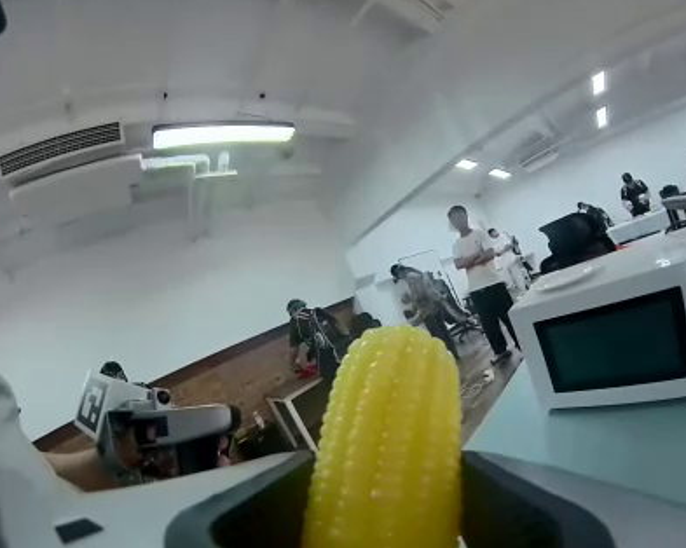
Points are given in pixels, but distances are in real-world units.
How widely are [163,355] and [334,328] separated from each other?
5.725 feet

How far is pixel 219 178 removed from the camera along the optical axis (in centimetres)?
230.4

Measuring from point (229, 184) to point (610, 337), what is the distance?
3.442 metres

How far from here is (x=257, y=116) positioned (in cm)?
234.9

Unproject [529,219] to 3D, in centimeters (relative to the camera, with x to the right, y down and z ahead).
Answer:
(429.5, -145.8, 528.0)

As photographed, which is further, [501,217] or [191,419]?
[501,217]

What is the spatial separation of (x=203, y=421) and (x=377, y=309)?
366.2 centimetres

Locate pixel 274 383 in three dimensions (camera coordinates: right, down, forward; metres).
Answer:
(-0.817, 1.224, 2.885)

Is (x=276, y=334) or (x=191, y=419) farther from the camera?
(x=276, y=334)

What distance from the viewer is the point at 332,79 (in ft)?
7.874

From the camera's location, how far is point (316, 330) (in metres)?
2.399

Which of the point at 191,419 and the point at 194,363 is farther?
the point at 194,363

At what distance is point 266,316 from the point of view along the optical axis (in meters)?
3.041

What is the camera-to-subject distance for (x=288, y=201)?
3.734 m

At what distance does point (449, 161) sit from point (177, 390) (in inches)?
137.04

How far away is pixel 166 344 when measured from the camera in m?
2.439

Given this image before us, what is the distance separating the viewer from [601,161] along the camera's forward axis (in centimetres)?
386.4
